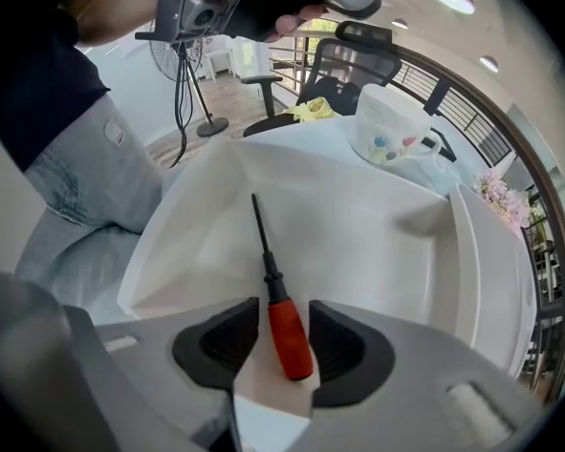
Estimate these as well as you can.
distance camera the screwdriver at (288,336)
[millimetres] Reply in plain English.
Answer: That's 90 mm.
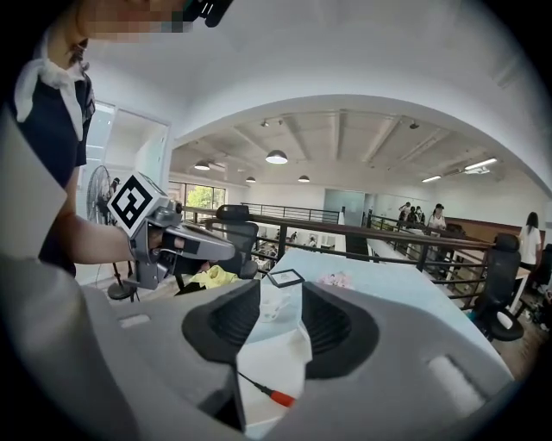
distance camera pixel (233,239)
[millimetres] Reply in plain English.
Answer: That's 1184 mm.
